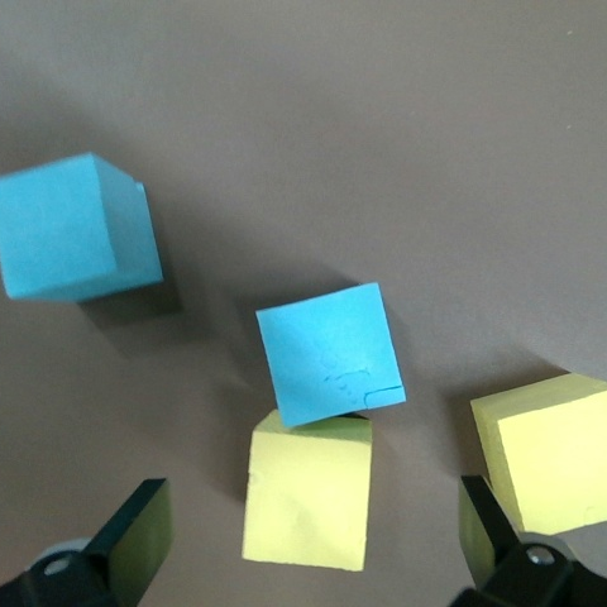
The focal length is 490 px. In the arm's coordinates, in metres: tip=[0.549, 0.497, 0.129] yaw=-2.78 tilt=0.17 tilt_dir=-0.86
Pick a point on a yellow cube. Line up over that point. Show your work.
Yellow cube: at (309, 491)
Going straight down, the gripper lands at: (334, 434)
Offset right in the image: about -0.013 m
Offset up in the image: about -0.026 m
Image right, in the arm's axes = (cos(yaw), sin(yaw)) = (cos(-2.78), sin(-2.78)) = (-0.935, -0.354)
Image up, in the arm's axes = (-sin(yaw), cos(yaw)) = (0.354, -0.935)
Move = offset right * image right + offset up * image up = -0.013 * (-0.935, -0.354) + (-0.026) * (0.354, -0.935) = (0.003, 0.029) m
Goal = tip + move = (0.549, 0.497) + (0.003, 0.029) = (0.552, 0.526) m
Length of the move = sqrt(0.003^2 + 0.029^2) = 0.029 m
Already lined up (within 0.02 m)? 0.029 >= 0.02, so no
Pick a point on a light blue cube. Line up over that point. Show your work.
Light blue cube: at (326, 352)
Going straight down, the gripper lands at: (334, 434)
Offset right in the image: about -0.003 m
Offset up in the image: about 0.041 m
Image right, in the arm's axes = (cos(yaw), sin(yaw)) = (cos(-2.78), sin(-2.78)) = (-0.935, -0.354)
Image up, in the arm's axes = (-sin(yaw), cos(yaw)) = (0.354, -0.935)
Move = offset right * image right + offset up * image up = -0.003 * (-0.935, -0.354) + 0.041 * (0.354, -0.935) = (0.017, -0.037) m
Goal = tip + move = (0.549, 0.497) + (0.017, -0.037) = (0.566, 0.460) m
Length of the move = sqrt(0.017^2 + (-0.037)^2) = 0.041 m
Already lined up (within 0.02 m)? 0.041 >= 0.02, so no
